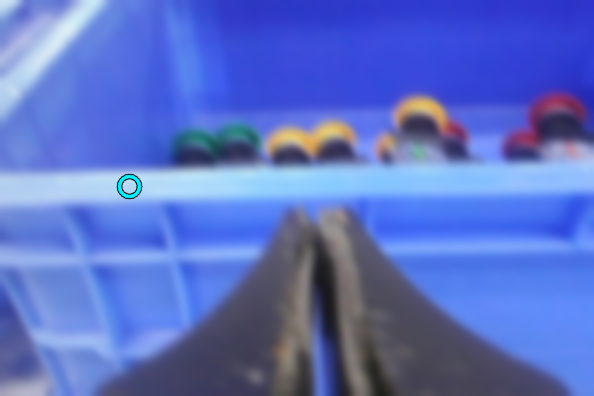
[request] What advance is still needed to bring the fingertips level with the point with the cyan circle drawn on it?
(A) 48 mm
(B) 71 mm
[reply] A
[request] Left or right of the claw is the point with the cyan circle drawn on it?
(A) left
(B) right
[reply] A
